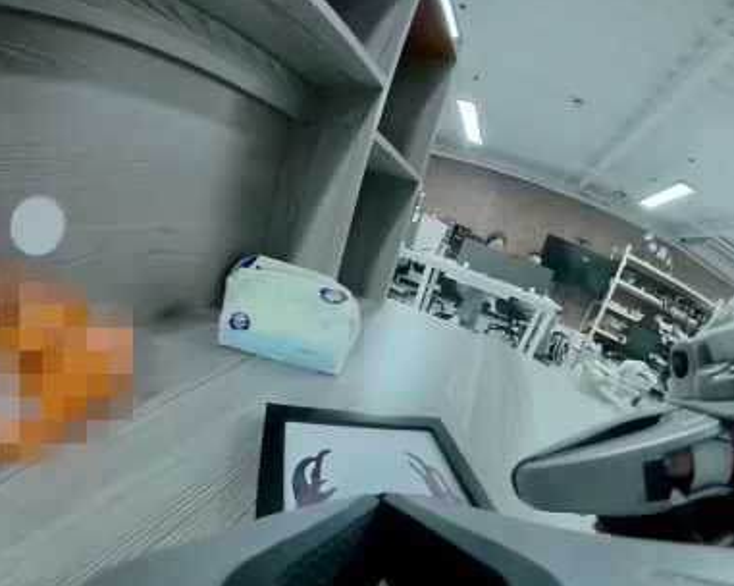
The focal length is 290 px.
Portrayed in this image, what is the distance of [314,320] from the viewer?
27.7cm

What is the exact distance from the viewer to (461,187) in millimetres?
4899

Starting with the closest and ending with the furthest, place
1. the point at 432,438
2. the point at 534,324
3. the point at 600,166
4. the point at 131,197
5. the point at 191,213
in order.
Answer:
the point at 432,438 → the point at 131,197 → the point at 191,213 → the point at 534,324 → the point at 600,166

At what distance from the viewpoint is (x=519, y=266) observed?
2.361 m

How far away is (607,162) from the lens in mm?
3200

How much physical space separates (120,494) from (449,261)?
8.933ft

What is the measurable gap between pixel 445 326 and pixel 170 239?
0.524 m

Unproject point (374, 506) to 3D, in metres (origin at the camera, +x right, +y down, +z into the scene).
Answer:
(0.003, 0.073, 0.083)

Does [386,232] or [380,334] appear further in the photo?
[386,232]

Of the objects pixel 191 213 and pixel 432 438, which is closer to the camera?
pixel 432 438

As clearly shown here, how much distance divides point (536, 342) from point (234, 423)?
109.29 inches

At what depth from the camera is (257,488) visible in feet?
0.421

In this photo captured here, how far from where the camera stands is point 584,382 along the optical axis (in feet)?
8.841

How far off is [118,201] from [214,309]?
18.1 cm

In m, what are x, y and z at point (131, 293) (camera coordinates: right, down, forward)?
(-0.253, -0.010, 0.270)

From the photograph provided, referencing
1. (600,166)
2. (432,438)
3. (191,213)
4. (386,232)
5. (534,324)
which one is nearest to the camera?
(432,438)

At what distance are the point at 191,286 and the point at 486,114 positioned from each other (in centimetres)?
455.8

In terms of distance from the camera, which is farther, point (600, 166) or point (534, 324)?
point (600, 166)

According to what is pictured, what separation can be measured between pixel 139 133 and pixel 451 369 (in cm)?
46.2

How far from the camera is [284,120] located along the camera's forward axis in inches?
15.43

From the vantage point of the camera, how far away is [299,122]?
0.402 metres

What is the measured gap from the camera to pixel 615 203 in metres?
3.964

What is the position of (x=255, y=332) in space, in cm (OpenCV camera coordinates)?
(-11.1, 3.6, 27.6)
